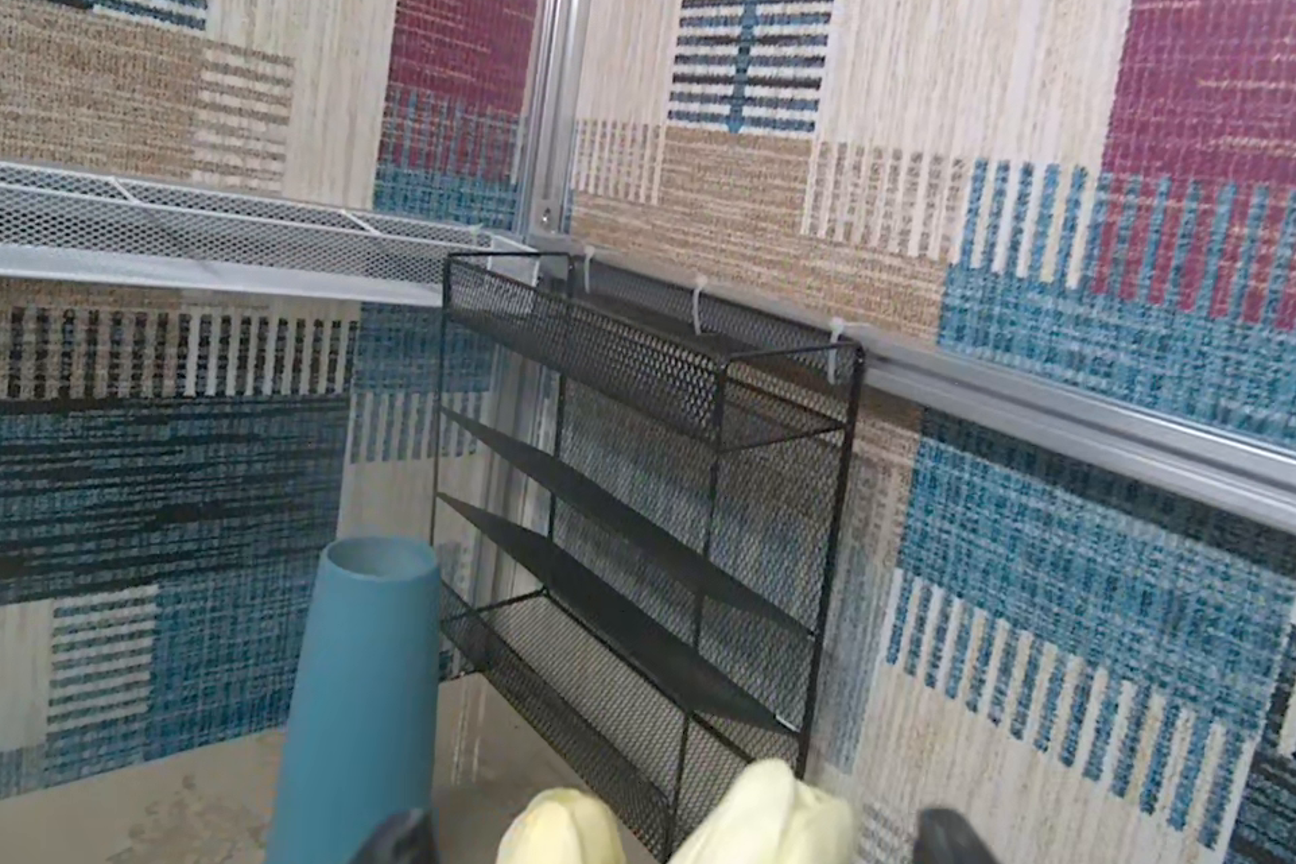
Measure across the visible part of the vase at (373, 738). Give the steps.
Real size ≈ 8.6 cm
Opposite edges: (288, 724), (433, 749)
Apparent size = sqrt((433 - 288)^2 + (749 - 724)^2) = 147 px
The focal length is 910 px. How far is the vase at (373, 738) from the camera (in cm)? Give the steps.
Depth = focal length * real size / apparent size = 910 * 8.6 / 147 = 53.2 cm
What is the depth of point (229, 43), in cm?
67.4
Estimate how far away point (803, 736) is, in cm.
60.8
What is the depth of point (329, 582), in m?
0.532
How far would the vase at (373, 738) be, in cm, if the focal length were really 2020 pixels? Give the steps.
Depth = focal length * real size / apparent size = 2020 * 8.6 / 147 = 118.2 cm
